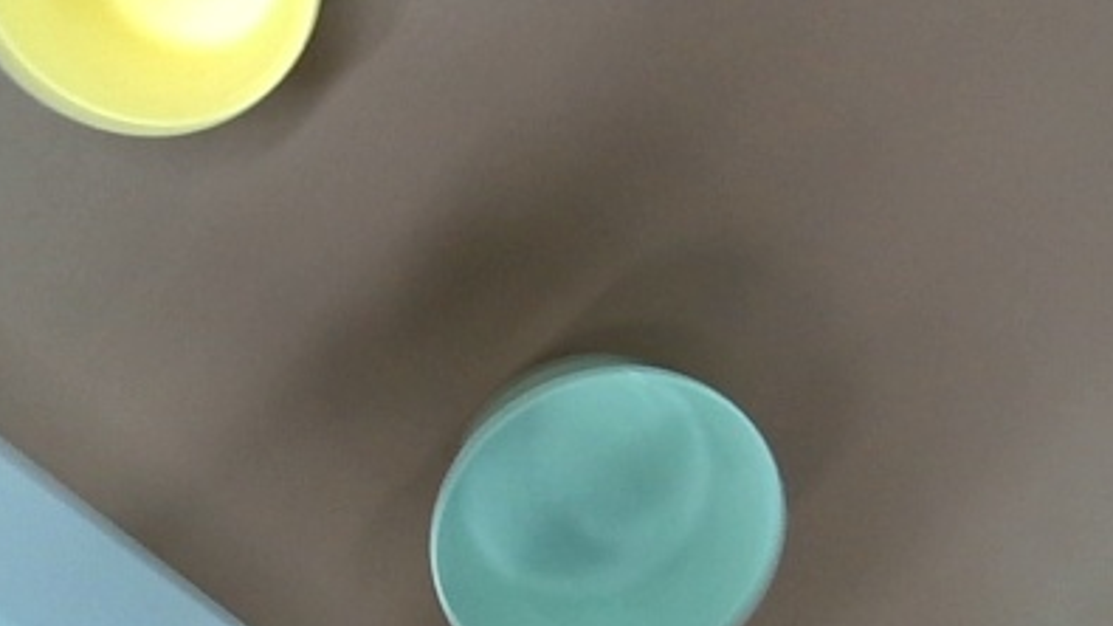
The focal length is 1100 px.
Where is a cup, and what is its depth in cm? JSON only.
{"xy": [607, 537], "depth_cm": 41.4}
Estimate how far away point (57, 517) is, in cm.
34.7
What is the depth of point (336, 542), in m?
0.390
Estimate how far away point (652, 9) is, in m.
0.355
